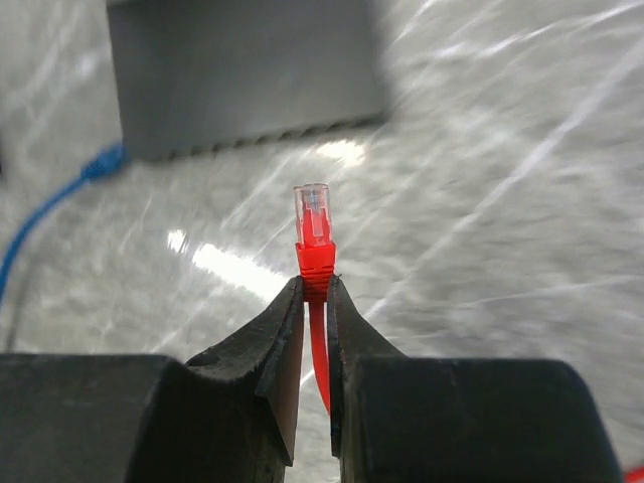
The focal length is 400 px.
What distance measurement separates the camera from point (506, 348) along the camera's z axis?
0.23m

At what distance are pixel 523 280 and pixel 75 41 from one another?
333 mm

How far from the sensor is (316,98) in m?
0.22

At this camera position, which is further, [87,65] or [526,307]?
[87,65]

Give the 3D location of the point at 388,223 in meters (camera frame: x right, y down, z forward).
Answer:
(0.036, -0.009, 0.240)

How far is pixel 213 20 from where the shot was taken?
22.8 cm

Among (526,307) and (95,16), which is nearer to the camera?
(526,307)

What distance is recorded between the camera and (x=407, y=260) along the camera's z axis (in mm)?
239

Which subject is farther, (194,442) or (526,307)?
(526,307)

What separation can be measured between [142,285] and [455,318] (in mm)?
207

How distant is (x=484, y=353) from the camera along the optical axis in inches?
9.17

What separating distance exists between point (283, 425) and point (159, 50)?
0.785ft

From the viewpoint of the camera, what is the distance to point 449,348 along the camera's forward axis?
0.24 m

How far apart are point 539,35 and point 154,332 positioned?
0.30 metres

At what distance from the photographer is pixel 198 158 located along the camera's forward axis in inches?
10.21

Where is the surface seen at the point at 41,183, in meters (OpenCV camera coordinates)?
(-0.206, -0.040, 0.281)

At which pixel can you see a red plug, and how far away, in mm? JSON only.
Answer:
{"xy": [313, 236], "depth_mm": 135}

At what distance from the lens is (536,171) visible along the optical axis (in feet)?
0.73
